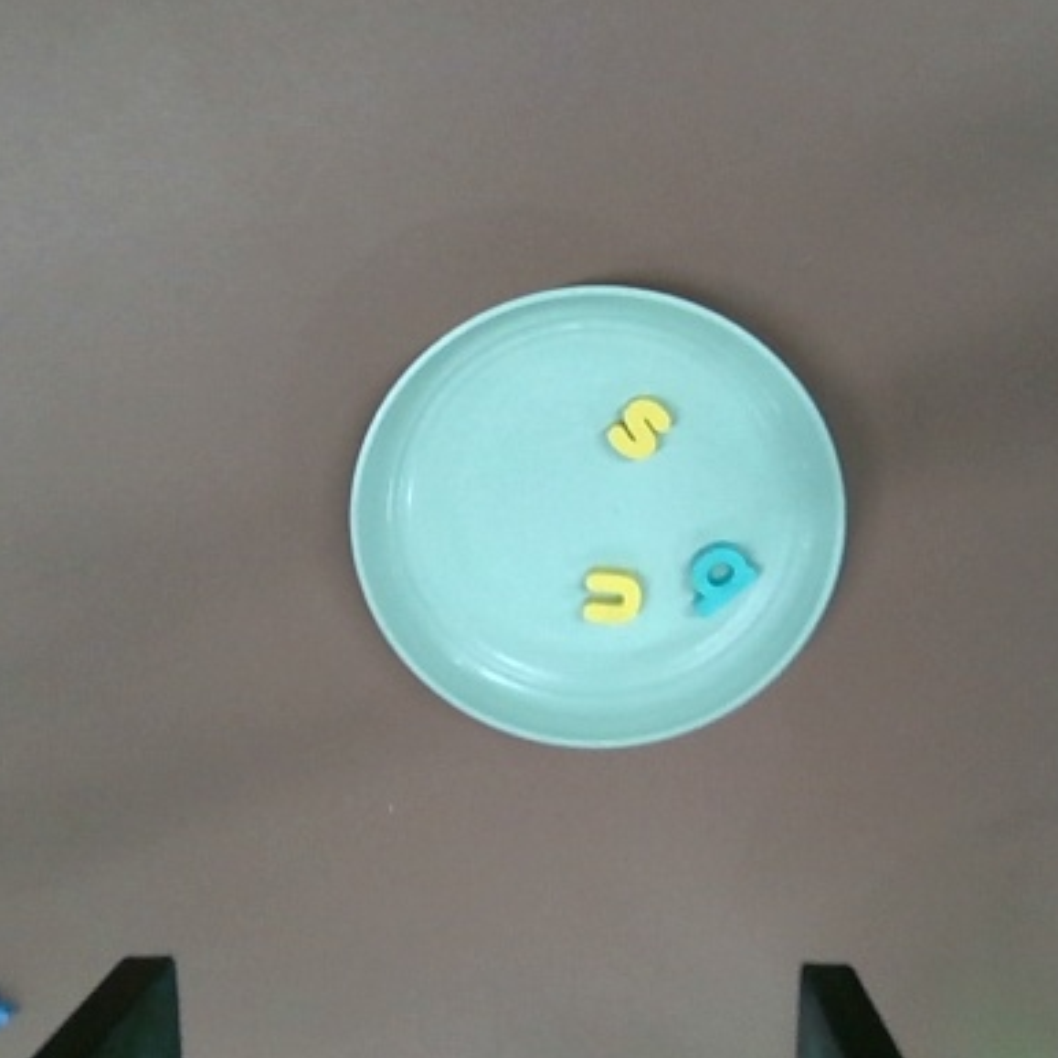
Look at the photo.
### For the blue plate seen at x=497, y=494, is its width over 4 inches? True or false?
True

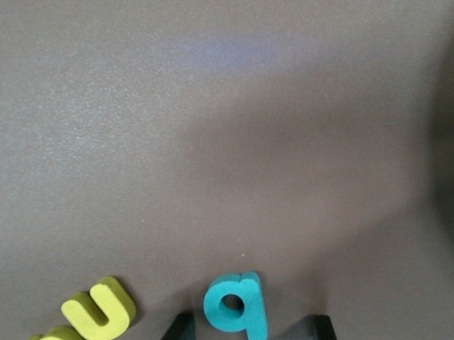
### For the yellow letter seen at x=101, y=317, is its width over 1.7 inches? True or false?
False

